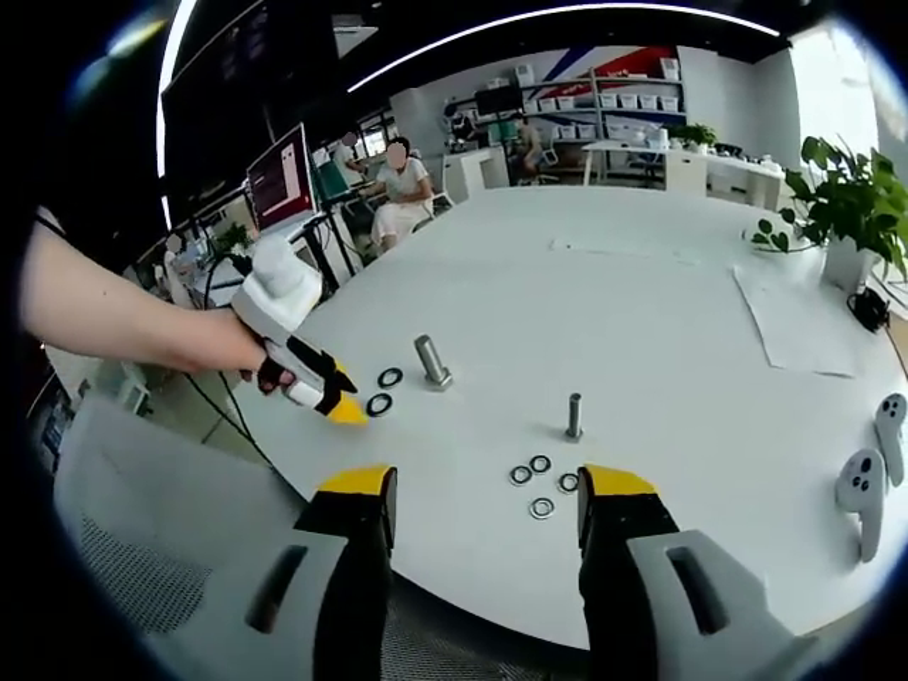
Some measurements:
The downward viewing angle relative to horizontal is 37 degrees.
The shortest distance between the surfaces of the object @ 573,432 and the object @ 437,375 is 14.4 centimeters.
